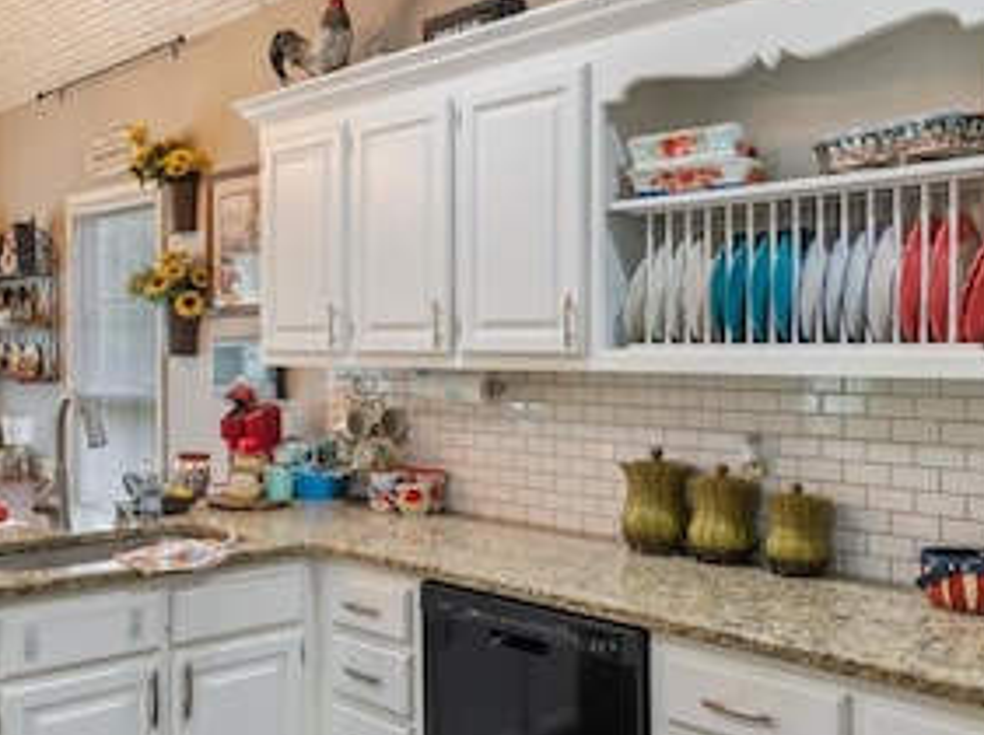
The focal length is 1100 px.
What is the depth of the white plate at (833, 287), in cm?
238.1
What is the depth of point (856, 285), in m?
2.346
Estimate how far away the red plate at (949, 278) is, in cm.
218.9
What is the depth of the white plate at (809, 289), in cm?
241.6
